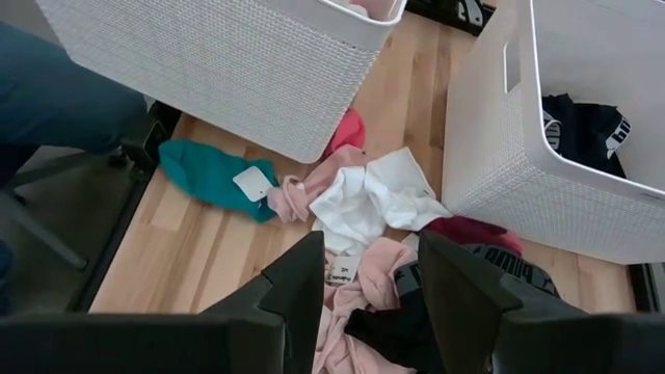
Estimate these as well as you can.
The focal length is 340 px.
Query: If the goal is to get the sock @ (202, 169) nearer the photo's vertical midline, should I tap its right or left side?
A) right B) left
Result: B
Query: Suppose the maroon garment @ (464, 230) gets flicked horizontally so it leaves the picture as soon as possible. Does it go right or left?
A) left B) right
Result: B
